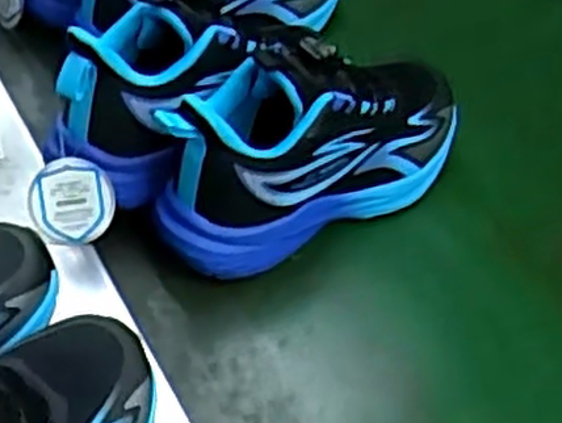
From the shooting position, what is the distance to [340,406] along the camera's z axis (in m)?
0.49

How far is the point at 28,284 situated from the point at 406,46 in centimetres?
39.2

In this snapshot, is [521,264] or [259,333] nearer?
[259,333]

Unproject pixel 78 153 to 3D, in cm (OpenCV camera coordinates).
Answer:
(-11.6, -3.3, 52.8)

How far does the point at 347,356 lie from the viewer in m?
0.52

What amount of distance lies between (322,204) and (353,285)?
0.05m

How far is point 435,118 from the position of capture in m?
0.62

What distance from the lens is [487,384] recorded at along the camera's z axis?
0.52 m

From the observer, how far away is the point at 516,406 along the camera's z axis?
514 mm

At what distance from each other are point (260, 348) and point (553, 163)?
0.858ft

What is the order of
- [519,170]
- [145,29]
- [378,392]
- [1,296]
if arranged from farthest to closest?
1. [519,170]
2. [145,29]
3. [378,392]
4. [1,296]

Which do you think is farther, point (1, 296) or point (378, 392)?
point (378, 392)

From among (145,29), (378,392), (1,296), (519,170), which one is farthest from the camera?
(519,170)

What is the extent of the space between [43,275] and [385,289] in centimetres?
20.6

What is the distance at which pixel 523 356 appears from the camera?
0.54 m

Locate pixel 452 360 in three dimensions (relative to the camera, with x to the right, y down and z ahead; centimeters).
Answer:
(9.5, 8.3, 52.6)

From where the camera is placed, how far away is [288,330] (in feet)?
1.73

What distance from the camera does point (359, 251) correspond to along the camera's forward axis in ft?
1.90

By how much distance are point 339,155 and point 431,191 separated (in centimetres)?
10.3

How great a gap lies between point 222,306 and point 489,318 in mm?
156

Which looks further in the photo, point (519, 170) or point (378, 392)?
point (519, 170)

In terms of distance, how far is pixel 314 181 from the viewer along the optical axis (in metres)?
0.54

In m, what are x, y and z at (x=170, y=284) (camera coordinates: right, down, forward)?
(-0.065, 0.043, 0.542)
